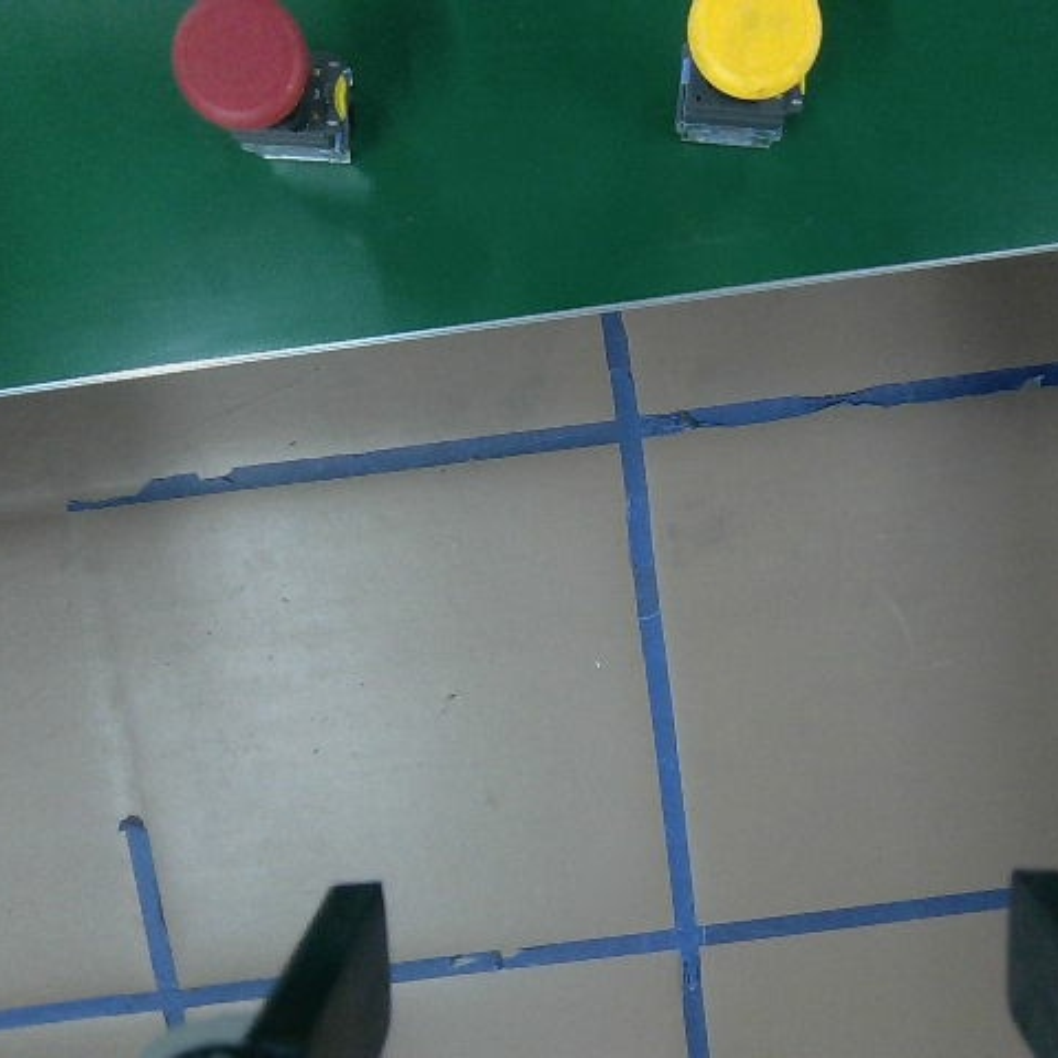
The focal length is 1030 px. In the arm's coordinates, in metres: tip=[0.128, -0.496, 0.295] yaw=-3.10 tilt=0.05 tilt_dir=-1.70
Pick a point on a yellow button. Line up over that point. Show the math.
Yellow button: pixel (754, 49)
Spot straight below the gripper: (639, 614)
Offset right in the picture ≈ 0.037 m
Offset up in the picture ≈ 0.197 m
Picture right, in the arm's axes = (cos(yaw), sin(yaw)) = (cos(-3.10), sin(-3.10)) = (-0.999, -0.042)
Picture up, in the arm's axes = (-sin(yaw), cos(yaw)) = (0.042, -0.999)
Move = offset right × picture right + offset up × picture up = 0.037 × (-0.999, -0.042) + 0.197 × (0.042, -0.999) = (-0.029, -0.198) m
Target = tip + move = (0.128, -0.496) + (-0.029, -0.198) = (0.099, -0.694) m
Distance to move = √((-0.029)² + (-0.198)²) = 0.200 m
Already lined up (within 0.02 m)? 0.200 ≥ 0.02, so no
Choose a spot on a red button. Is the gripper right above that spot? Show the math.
Red button: pixel (241, 56)
Spot straight below the gripper: (639, 614)
Offset right in the picture ≈ -0.122 m
Offset up in the picture ≈ 0.196 m
Picture right, in the arm's axes = (cos(yaw), sin(yaw)) = (cos(-3.10), sin(-3.10)) = (-0.999, -0.042)
Picture up, in the arm's axes = (-sin(yaw), cos(yaw)) = (0.042, -0.999)
Move = offset right × picture right + offset up × picture up = -0.122 × (-0.999, -0.042) + 0.196 × (0.042, -0.999) = (0.130, -0.191) m
Target = tip + move = (0.128, -0.496) + (0.130, -0.191) = (0.258, -0.687) m
Distance to move = √(0.130² + (-0.191)²) = 0.231 m
Lined up (within 0.02 m)? 0.231 ≥ 0.02, so no
